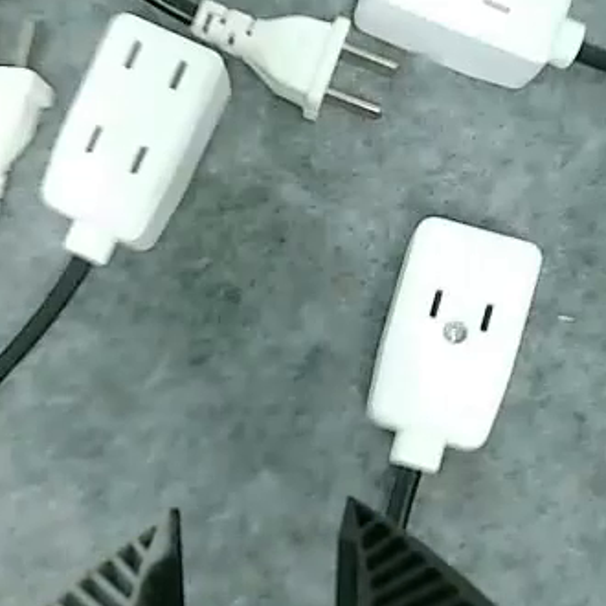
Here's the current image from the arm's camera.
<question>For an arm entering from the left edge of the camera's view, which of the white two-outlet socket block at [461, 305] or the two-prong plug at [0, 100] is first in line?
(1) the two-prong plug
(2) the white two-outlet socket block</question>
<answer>1</answer>
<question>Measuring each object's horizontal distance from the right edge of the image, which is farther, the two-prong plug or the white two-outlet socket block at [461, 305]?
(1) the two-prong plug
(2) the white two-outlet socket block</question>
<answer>1</answer>
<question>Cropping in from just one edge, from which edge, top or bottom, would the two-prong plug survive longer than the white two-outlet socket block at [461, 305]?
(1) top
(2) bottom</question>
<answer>2</answer>
